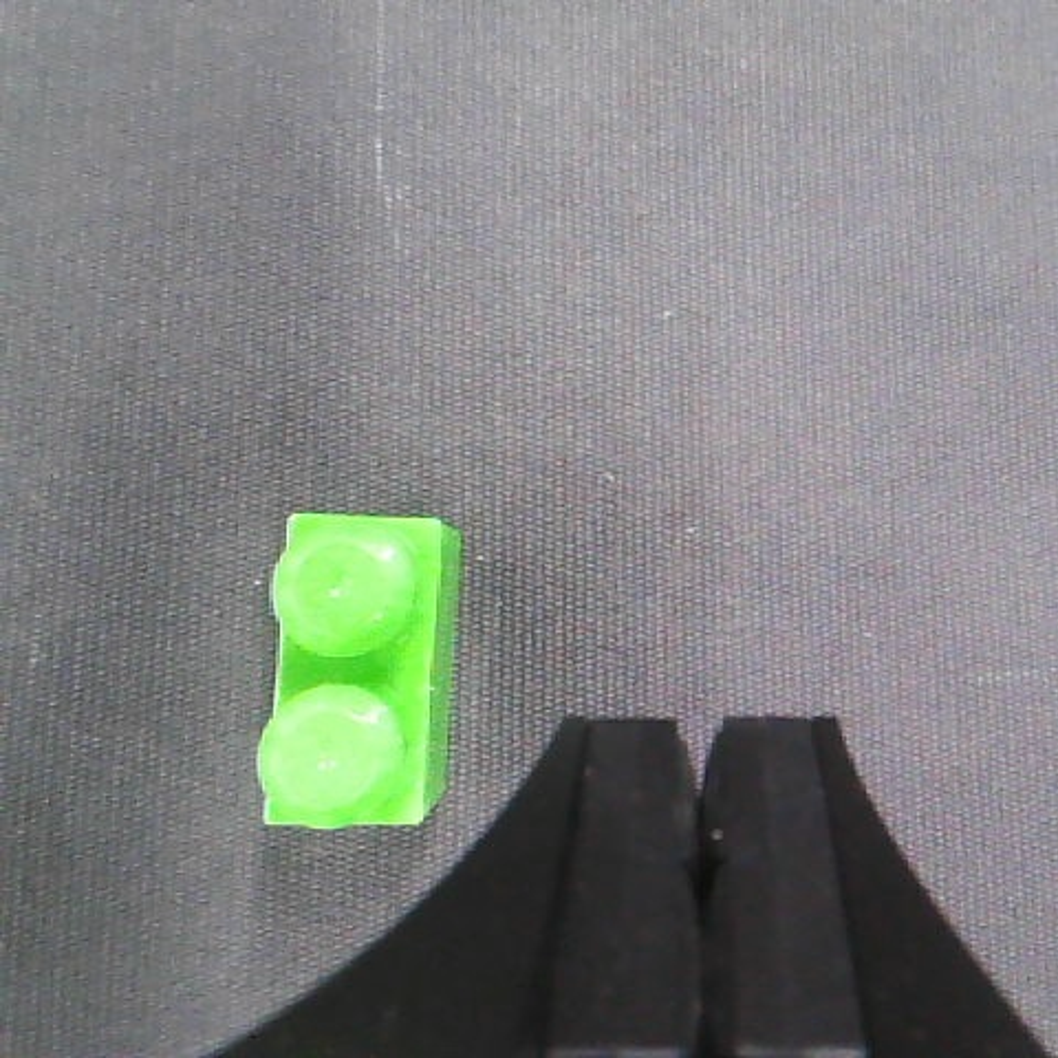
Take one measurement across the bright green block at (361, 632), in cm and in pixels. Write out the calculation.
True span ≈ 6.0 cm
Endpoints: (348, 825), (369, 517)
Span in the image = √((369 - 348)² + (825 - 517)²) = 309 px
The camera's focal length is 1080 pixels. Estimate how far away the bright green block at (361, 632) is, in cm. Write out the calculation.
Distance = focal length × true span / span in the image = 1080 × 6.0 / 309 = 21.0 cm
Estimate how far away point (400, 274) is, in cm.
26.0
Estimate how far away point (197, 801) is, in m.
0.238
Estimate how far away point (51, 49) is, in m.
0.261
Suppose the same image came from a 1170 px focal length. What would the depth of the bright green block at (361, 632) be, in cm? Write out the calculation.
Distance = focal length × true span / span in the image = 1170 × 6.0 / 309 = 22.7 cm
